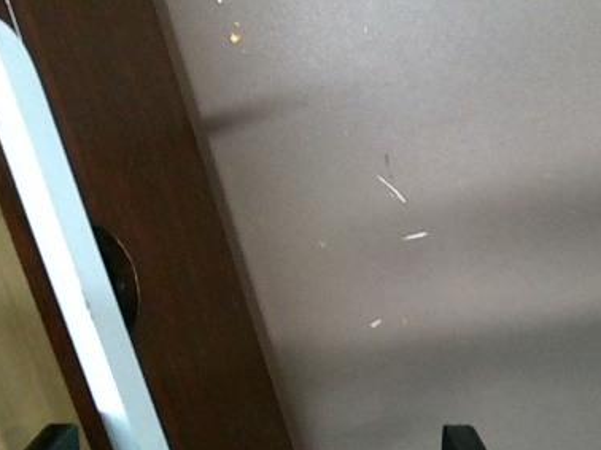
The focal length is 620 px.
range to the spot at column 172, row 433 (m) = 0.213
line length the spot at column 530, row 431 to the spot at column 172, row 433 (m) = 0.172
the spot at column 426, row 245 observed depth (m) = 0.280
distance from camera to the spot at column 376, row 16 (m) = 0.262
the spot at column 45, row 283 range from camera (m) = 0.165
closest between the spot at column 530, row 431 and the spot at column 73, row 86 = spot at column 73, row 86
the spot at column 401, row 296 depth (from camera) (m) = 0.289
